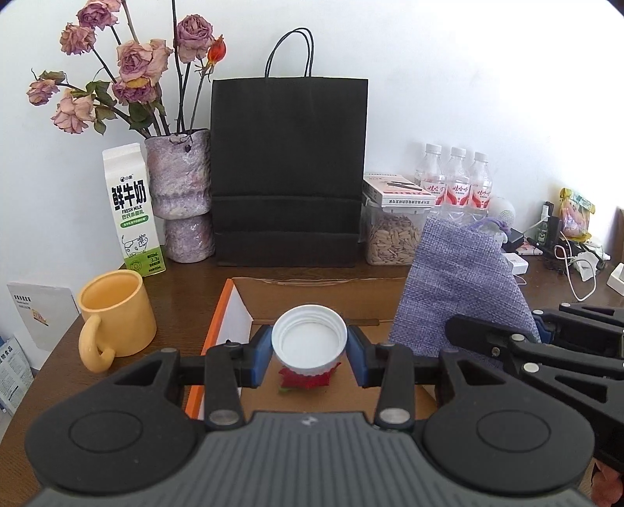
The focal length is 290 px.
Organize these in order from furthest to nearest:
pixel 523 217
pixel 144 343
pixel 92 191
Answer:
pixel 523 217
pixel 92 191
pixel 144 343

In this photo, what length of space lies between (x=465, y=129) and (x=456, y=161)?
0.274ft

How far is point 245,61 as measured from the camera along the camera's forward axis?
0.45m

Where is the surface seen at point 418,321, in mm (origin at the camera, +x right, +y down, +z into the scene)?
(63, 35, 160)

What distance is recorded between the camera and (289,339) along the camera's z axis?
146 mm

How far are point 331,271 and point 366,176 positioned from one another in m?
0.19

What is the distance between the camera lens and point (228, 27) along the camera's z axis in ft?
1.35

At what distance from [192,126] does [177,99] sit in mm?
94

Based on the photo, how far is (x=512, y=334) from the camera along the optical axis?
11.7 centimetres

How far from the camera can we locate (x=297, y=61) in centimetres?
44.9

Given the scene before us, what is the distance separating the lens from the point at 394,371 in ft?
0.27

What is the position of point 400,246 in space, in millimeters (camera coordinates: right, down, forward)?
(162, -25, 509)

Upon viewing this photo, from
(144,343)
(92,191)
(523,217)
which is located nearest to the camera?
(144,343)

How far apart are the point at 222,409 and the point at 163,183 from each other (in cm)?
46.2

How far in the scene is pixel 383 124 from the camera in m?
0.52

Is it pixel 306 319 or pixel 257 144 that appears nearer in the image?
pixel 306 319

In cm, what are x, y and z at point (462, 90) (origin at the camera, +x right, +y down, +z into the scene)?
(32.5, -36.3, 48.1)

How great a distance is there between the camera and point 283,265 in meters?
0.52

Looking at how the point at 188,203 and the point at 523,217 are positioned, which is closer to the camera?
the point at 188,203

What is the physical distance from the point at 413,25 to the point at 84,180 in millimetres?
815

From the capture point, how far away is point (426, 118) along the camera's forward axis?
51.2 cm

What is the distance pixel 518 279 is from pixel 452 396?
568 millimetres
